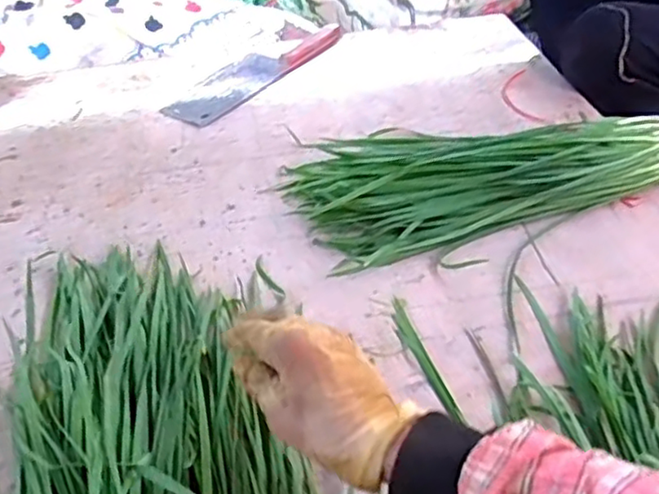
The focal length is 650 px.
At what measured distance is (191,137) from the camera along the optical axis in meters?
0.78

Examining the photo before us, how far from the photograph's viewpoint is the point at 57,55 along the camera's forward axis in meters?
1.31

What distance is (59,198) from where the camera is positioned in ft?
2.29

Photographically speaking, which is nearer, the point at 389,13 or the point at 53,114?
the point at 53,114

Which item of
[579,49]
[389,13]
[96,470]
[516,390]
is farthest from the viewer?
[389,13]

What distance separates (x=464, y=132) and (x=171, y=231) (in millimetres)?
368

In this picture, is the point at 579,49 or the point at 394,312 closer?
the point at 394,312

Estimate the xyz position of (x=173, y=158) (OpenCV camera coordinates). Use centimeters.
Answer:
(-18.2, -10.3, 75.3)

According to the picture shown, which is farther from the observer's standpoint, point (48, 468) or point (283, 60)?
point (283, 60)

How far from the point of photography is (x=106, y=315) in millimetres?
545

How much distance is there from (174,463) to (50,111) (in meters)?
0.58

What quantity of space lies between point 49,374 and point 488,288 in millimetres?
377

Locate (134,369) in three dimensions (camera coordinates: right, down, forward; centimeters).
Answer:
(-14.8, 9.3, 48.9)

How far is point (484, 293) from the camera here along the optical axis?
0.58m

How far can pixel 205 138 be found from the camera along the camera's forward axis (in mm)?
778

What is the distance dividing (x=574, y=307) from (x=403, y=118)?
0.34 m

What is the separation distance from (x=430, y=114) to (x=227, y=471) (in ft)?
1.72

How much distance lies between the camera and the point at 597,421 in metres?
0.47

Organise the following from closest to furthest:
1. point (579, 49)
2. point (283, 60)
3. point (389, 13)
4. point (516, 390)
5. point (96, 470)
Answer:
1. point (96, 470)
2. point (516, 390)
3. point (579, 49)
4. point (283, 60)
5. point (389, 13)

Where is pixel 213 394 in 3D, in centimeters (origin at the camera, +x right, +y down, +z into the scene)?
(-8.8, 11.2, 49.1)

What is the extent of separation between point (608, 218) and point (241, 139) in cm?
41.3

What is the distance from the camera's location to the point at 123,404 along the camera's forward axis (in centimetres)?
45.9

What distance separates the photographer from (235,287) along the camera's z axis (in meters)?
0.59
